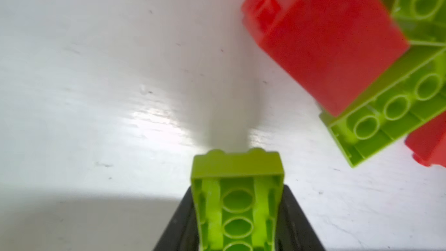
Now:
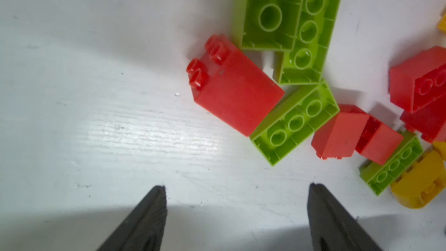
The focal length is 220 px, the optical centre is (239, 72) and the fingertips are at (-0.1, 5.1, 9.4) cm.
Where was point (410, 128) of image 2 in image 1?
out of view
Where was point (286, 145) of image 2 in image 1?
[376, 139]
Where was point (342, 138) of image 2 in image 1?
out of view
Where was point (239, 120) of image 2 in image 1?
[325, 83]
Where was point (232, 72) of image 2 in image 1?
out of view
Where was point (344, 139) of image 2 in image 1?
out of view
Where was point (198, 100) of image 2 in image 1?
[262, 46]
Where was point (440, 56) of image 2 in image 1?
out of view
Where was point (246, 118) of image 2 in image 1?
[337, 80]
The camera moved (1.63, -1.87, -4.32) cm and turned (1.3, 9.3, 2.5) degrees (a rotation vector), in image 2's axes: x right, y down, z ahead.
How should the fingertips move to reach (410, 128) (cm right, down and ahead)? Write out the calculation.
Same point in image 1: out of view, so can't triangulate
Depth by eye: about 20.6 cm
Right of the camera: about 16.2 cm
Down from the camera: about 4.9 cm
Offset = (right, down, depth) - fingertips = (16.2, 4.9, 20.6) - (-0.1, 5.1, 9.4) = (16.3, -0.2, 11.2) cm
Would closing now pinch that exact spot? no
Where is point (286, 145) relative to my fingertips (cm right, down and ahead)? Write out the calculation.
Same point in image 1: (376, 139)
Lens distortion: small
With the camera's turn undone = (376, 139) rotated by (-1.3, -9.3, -2.5) degrees = (334, 134)
Disparity in x = 334 - 286 = 48 px
Pixels from centre = 334 - 239 = 95 px
Depth = (focal length * move right - pixels from centre * move ahead) / disparity = (220 * 1.63 - 95 * (-4.32)) / 48 = (358.6 - (-410.4)) / 48 = 769 / 48 = 16.0 cm
Right of the camera: about 3.5 cm
Down from the camera: about 4.9 cm
Offset = (right, down, depth) - fingertips = (3.5, 4.9, 16.0) - (-0.1, 5.1, 9.4) = (3.6, -0.2, 6.6) cm
Would closing now pinch that exact spot? no
